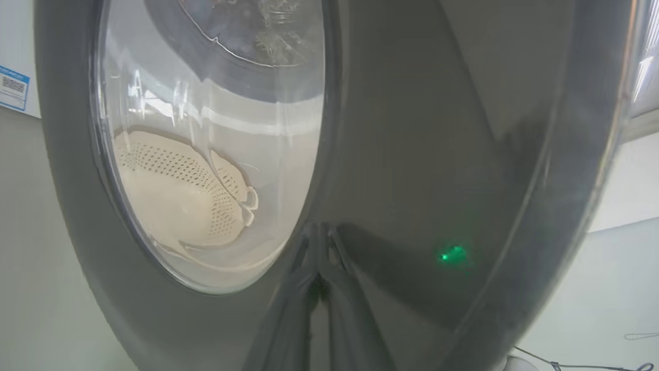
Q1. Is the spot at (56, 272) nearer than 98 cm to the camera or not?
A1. Yes.

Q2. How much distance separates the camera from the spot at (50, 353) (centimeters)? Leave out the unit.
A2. 37.8

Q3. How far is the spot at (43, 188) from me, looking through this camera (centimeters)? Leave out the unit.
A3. 47.5

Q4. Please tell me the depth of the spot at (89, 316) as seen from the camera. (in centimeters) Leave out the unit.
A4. 44.0

